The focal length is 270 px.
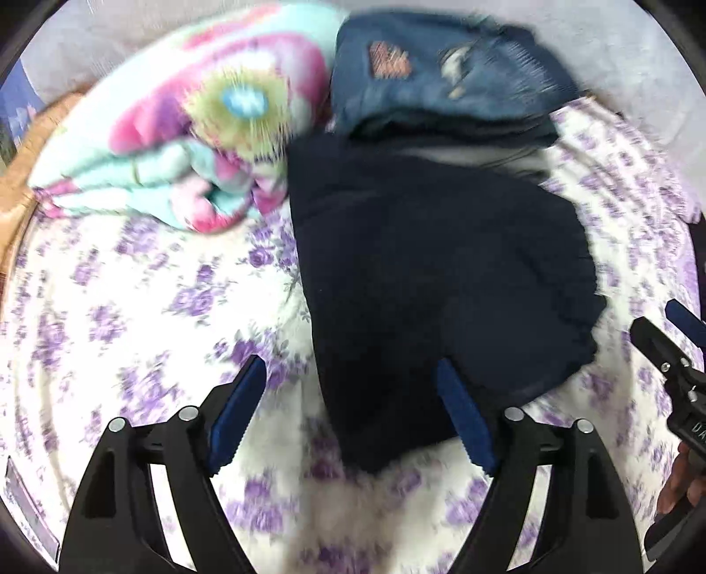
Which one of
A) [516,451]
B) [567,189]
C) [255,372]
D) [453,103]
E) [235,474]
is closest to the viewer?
[516,451]

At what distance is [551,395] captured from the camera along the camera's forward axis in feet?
0.552

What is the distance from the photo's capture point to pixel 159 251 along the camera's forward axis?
0.189 metres

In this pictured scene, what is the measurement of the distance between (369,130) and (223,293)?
0.536 ft

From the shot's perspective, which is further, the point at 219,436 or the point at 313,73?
the point at 313,73

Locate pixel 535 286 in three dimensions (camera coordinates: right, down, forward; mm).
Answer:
(141, -3, 173)

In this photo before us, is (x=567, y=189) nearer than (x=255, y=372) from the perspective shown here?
No

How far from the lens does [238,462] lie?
0.131 metres

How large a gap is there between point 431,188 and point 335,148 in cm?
7.5

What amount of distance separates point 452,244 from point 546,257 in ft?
0.290

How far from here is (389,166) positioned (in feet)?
0.598

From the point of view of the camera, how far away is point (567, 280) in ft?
0.568

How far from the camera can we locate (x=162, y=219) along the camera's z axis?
0.187 metres

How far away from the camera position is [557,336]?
0.520ft

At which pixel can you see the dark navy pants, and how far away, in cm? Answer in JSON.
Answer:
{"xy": [436, 282], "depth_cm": 16.8}

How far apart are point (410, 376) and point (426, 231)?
0.311ft

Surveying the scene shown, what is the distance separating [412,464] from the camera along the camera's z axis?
0.490 ft

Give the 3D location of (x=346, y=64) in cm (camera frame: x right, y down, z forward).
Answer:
(-0.4, -18.8, 16.9)
